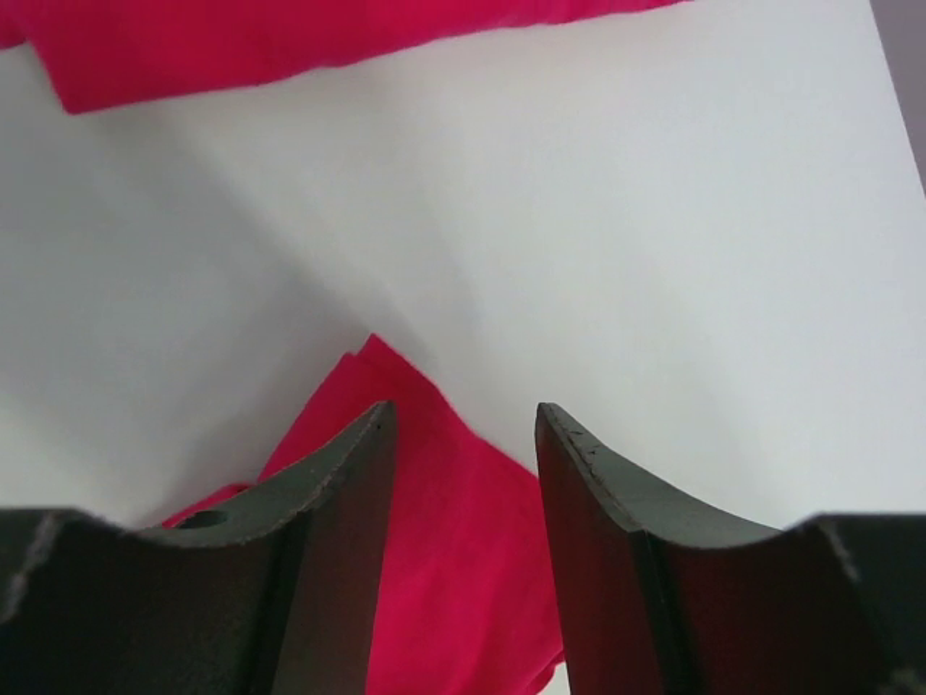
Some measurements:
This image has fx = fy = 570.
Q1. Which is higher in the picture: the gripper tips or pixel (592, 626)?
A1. the gripper tips

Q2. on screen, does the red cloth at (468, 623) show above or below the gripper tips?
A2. below

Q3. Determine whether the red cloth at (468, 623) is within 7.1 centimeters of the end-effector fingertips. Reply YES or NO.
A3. NO

